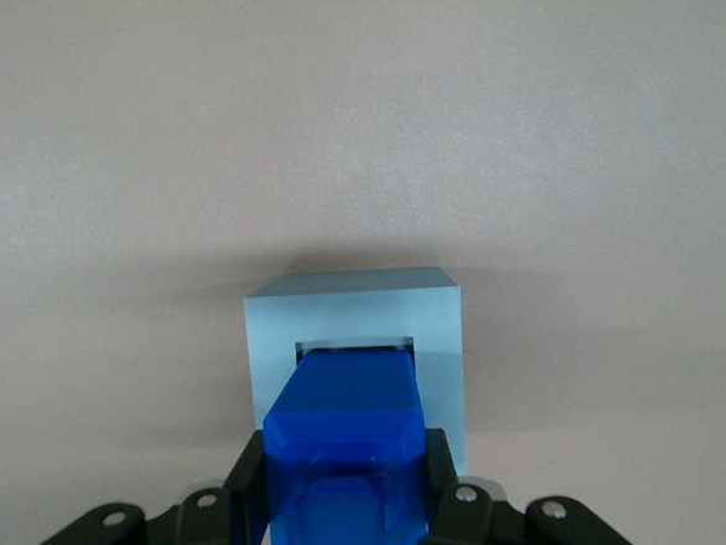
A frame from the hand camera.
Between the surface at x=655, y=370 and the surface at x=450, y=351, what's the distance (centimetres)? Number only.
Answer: 15.8
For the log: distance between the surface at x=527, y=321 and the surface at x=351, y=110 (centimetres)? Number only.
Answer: 15.6
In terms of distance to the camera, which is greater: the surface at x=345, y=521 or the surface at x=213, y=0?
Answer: surface at x=213, y=0
